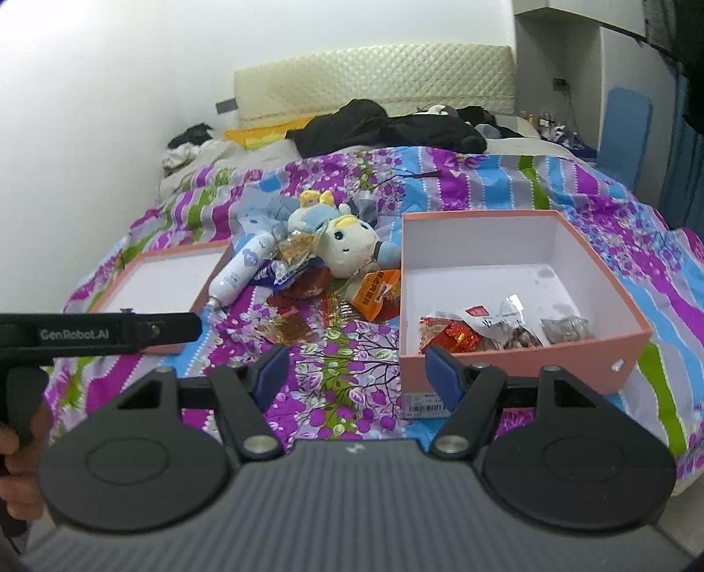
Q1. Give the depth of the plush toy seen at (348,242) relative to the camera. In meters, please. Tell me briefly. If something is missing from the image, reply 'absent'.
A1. Approximately 0.579m.

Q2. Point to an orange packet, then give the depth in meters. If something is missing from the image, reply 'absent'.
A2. (374,288), 0.530m

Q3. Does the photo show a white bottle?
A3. yep

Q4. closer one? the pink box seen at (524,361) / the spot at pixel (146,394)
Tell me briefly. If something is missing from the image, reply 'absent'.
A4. The spot at pixel (146,394), I think.

